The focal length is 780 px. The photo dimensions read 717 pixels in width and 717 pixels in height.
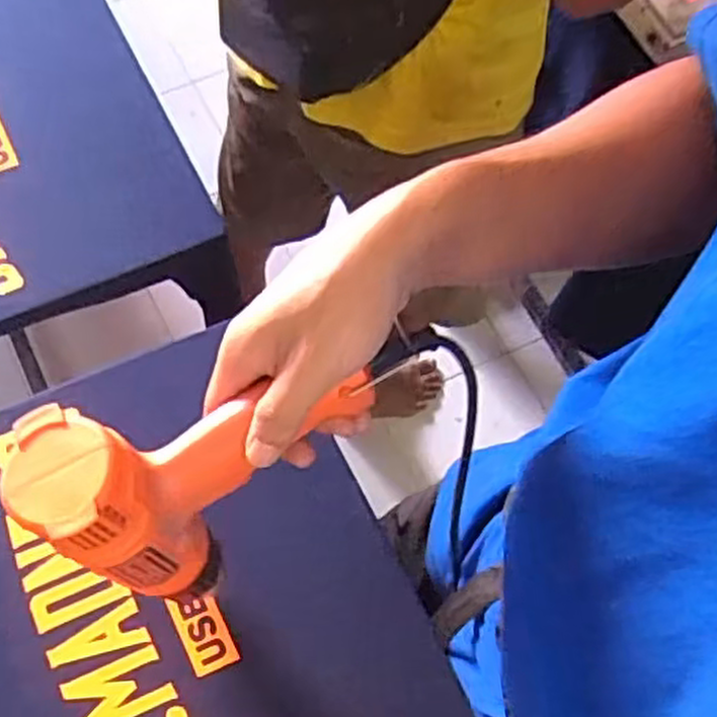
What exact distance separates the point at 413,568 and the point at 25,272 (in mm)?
424

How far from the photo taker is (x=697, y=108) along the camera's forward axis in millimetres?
444

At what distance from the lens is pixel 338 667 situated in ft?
1.774

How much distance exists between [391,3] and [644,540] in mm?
548

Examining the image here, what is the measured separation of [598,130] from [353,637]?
1.177ft

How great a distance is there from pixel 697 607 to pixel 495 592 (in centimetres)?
17.6

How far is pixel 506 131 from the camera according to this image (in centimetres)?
88.1

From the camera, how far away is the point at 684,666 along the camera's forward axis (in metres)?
0.317

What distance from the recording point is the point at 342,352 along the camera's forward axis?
0.370 m

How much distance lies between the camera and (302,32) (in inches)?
29.78

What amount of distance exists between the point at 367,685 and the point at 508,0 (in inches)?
23.29

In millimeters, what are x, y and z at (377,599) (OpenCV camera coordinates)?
(14, 186, 578)

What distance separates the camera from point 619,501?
34.1 centimetres

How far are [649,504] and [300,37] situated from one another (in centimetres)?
57.1

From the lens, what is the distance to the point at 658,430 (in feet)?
1.043

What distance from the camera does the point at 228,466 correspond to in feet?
1.333

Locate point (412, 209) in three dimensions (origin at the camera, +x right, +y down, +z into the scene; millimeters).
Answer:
(22, -62, 375)

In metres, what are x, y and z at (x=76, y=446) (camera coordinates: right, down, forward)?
(-0.133, 0.043, 0.359)
